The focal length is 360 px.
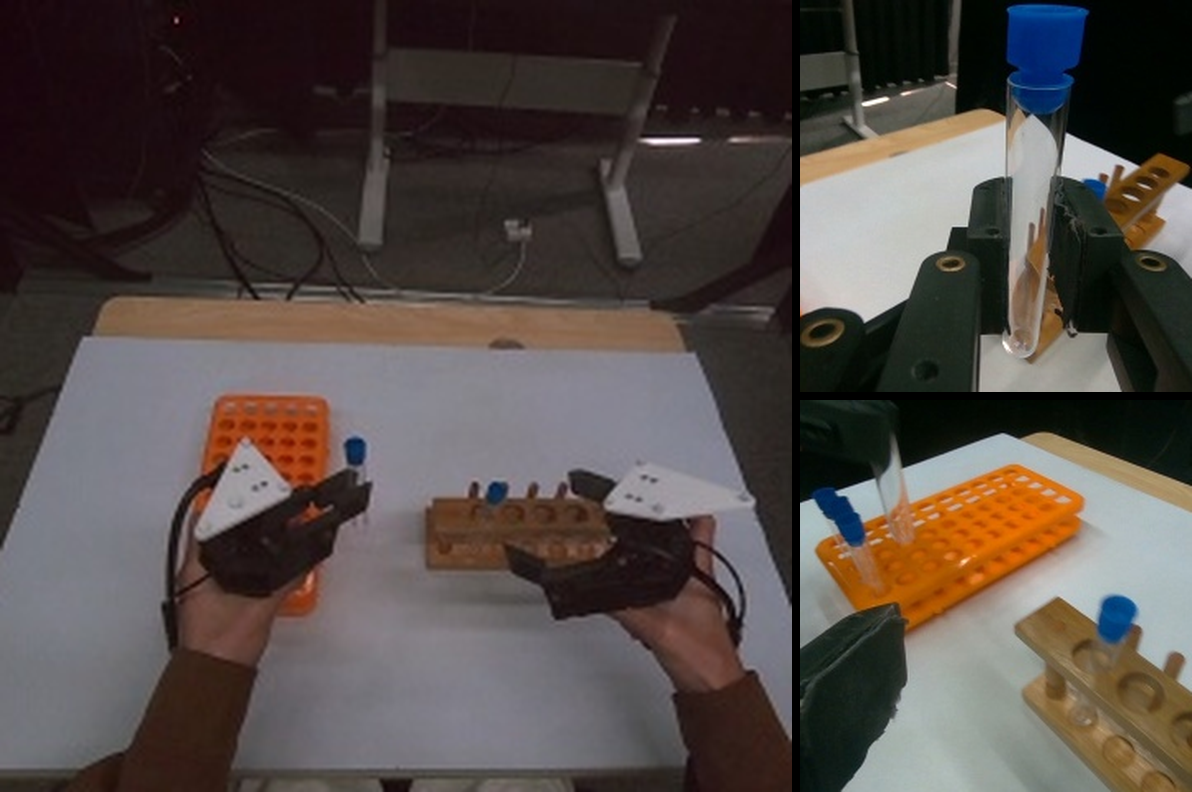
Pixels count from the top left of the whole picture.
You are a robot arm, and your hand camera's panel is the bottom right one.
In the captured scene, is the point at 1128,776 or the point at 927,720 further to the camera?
the point at 927,720

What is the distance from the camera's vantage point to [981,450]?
603 millimetres

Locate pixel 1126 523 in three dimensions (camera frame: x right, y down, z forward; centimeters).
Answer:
(15.5, -8.6, 41.0)

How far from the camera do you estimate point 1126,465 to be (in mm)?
558

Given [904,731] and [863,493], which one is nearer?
[904,731]

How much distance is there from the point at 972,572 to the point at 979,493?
107 millimetres

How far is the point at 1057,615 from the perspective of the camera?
205 millimetres

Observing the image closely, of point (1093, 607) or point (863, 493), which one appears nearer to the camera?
point (1093, 607)

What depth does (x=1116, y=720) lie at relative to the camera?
16.1cm

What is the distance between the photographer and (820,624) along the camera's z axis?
1.145 ft

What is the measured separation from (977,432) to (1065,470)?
99.0 centimetres

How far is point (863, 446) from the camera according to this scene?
17.6 centimetres

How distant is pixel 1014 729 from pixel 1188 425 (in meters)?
1.55

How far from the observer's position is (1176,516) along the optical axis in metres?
0.41

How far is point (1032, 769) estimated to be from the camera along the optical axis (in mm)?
228

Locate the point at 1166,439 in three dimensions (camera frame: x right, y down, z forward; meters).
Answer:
(0.694, -0.642, 1.384)

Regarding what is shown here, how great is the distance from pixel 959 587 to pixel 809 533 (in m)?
0.25
